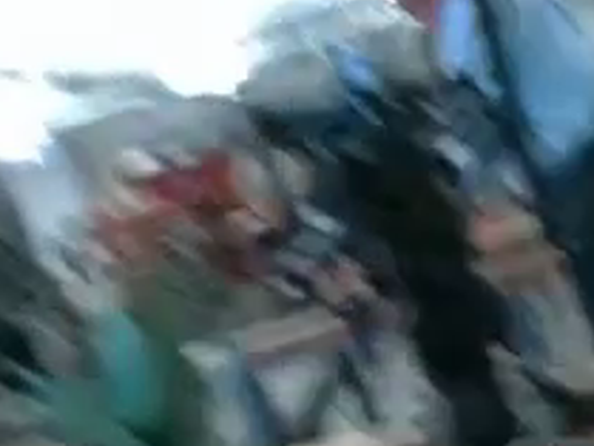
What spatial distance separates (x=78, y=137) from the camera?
4.041 meters

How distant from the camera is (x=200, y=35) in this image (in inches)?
151.77

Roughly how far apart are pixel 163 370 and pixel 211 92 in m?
3.291

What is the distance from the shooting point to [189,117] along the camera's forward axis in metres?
3.906

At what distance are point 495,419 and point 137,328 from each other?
0.287 meters

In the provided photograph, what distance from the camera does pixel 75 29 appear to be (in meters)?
3.959

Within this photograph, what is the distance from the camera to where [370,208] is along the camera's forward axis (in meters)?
0.648

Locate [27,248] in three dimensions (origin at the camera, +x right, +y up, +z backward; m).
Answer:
(-1.106, -0.123, -4.187)

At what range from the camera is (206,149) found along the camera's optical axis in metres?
3.907

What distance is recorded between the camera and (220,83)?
3.865 m

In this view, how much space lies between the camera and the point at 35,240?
4.167 meters

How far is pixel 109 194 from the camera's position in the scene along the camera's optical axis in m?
4.034

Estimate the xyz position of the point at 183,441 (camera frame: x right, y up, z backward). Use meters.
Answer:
(-0.077, -0.154, -0.658)

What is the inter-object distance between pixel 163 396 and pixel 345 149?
0.689ft

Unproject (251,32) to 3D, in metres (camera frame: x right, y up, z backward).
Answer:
(-0.153, 0.734, -3.803)
